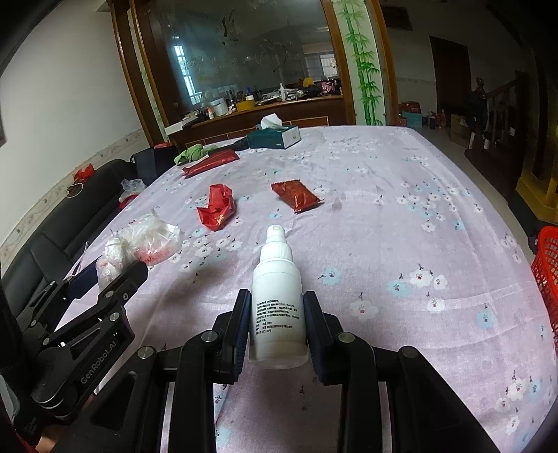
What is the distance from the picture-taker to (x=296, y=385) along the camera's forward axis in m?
0.14

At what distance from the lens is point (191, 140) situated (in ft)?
4.24

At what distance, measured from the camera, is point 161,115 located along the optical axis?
4.066 feet

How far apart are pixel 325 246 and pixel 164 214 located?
35.8 centimetres

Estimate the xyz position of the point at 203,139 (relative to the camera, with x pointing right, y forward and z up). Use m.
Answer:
(-0.480, 1.268, 0.674)

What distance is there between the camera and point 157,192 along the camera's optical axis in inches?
22.10

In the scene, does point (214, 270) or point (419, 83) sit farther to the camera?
point (419, 83)

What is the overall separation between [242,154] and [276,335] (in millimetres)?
624

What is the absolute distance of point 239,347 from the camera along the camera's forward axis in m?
0.08

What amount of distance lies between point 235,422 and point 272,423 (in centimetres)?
2.9

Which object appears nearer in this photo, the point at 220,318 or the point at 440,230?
the point at 220,318

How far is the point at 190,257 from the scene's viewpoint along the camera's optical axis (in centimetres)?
29.2

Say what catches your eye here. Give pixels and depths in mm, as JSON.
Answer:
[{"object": "white spray bottle", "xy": [278, 297], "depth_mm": 106}]

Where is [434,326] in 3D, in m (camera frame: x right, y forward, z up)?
(0.141, 0.139, -0.076)

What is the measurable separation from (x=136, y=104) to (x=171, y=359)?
1.91 meters

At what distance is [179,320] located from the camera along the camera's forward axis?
0.21 metres

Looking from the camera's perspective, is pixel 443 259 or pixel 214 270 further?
pixel 214 270

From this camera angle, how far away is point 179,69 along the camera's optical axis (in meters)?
1.12
